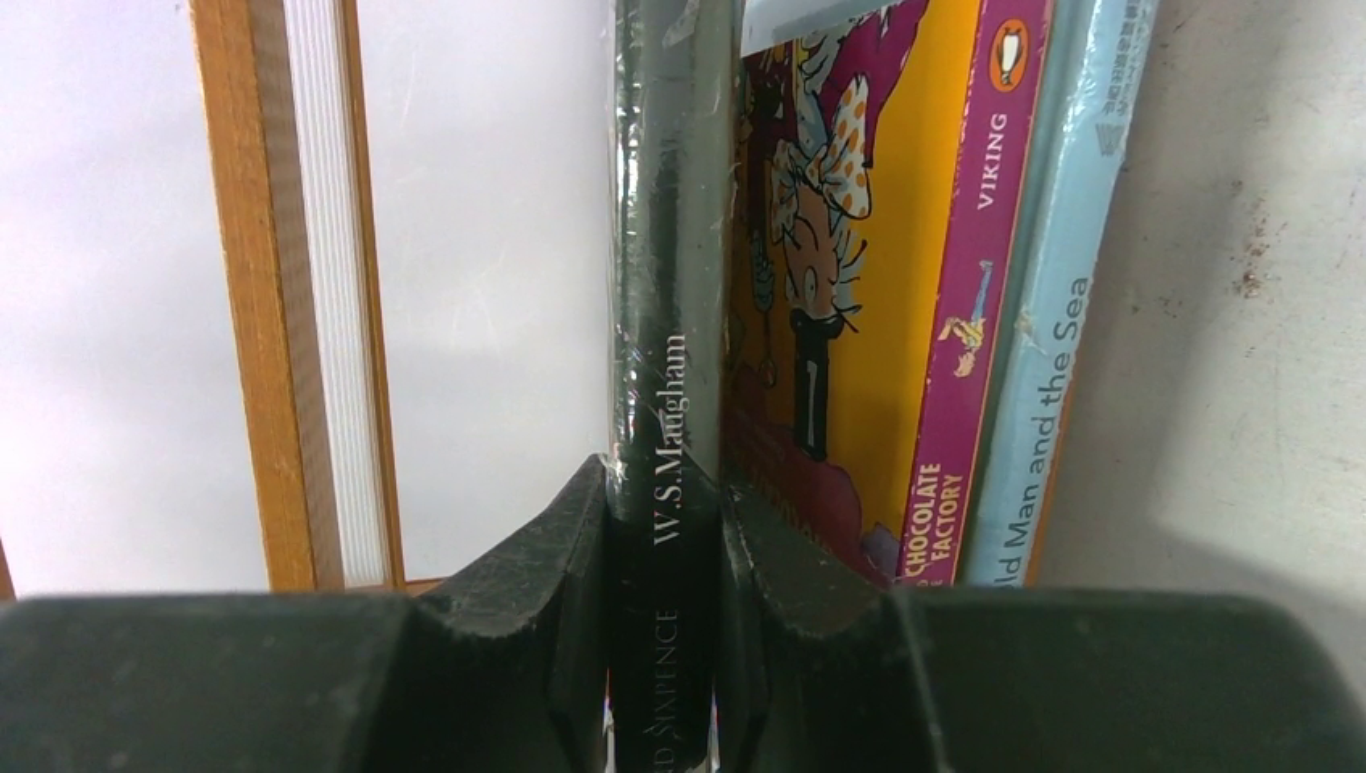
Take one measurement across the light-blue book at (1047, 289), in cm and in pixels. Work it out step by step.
Real size ≈ 1.2 cm
Endpoints: (1011, 282), (1088, 297)
Size in pixels = √((1088 - 1011)² + (297 - 282)²) = 78 px
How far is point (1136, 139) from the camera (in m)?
0.128
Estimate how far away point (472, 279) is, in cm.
53.3
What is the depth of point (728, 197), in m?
0.102
